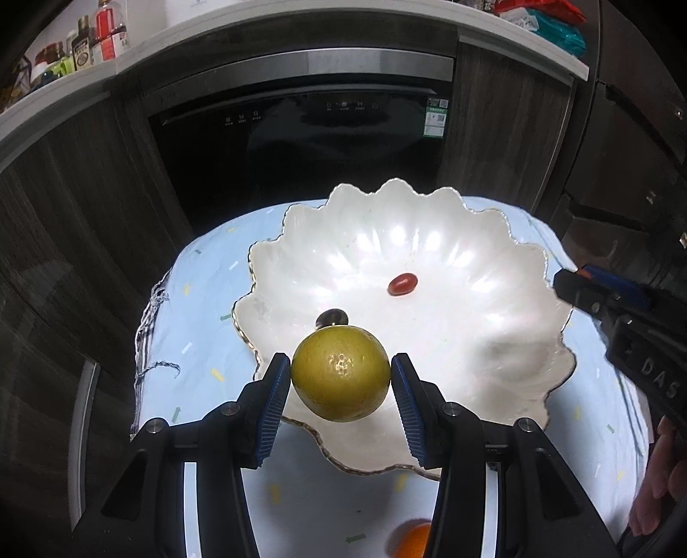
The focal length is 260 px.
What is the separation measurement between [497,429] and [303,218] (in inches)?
9.01

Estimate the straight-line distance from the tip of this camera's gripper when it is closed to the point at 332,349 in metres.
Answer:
0.031

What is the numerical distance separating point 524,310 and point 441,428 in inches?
7.97

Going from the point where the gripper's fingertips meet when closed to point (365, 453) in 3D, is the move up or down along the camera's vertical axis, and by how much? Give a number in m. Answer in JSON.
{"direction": "down", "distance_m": 0.058}

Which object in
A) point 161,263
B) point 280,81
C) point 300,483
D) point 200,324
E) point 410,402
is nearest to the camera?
point 410,402

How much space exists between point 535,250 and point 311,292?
0.742 feet

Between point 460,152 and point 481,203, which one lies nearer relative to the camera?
point 481,203

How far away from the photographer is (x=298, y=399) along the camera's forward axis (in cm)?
16.0

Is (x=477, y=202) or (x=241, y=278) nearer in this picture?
(x=241, y=278)

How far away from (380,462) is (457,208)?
253 mm

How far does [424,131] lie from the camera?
415mm

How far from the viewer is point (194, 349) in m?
0.222

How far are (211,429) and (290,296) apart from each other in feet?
0.557

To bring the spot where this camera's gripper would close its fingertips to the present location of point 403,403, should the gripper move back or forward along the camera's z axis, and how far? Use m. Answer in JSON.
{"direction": "back", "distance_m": 0.039}

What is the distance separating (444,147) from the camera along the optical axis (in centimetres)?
44.2

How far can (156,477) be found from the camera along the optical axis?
4.1 cm

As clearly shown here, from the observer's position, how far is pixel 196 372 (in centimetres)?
20.8

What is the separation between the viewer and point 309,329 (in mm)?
227

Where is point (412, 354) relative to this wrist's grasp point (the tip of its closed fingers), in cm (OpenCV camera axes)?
(6.1, 1.8, 8.2)

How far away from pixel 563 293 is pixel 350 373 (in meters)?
0.128

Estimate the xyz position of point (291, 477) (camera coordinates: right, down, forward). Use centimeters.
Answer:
(-3.6, 13.8, 15.8)

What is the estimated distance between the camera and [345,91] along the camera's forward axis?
355 millimetres

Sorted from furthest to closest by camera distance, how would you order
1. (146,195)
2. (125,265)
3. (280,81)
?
(146,195), (125,265), (280,81)

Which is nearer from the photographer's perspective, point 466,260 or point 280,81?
point 466,260

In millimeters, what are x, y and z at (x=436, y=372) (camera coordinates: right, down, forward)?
(80, 67, 202)

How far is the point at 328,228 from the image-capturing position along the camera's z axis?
259 millimetres

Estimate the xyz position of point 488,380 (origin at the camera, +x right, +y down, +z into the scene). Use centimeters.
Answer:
(12.5, 7.4, 18.8)
